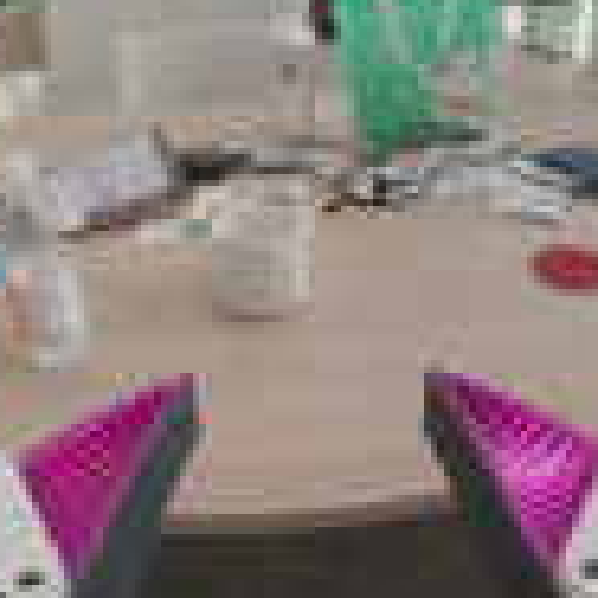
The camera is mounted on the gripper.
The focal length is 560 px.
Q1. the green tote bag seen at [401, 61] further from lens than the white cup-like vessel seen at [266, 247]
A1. yep

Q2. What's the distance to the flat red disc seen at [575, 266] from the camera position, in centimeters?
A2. 53.2cm

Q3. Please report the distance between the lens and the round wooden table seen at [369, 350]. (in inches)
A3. 17.8in

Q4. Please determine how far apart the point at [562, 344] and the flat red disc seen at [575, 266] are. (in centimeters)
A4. 13.6cm

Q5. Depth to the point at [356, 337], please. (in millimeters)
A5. 469mm

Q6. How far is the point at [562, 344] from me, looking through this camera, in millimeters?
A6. 434mm

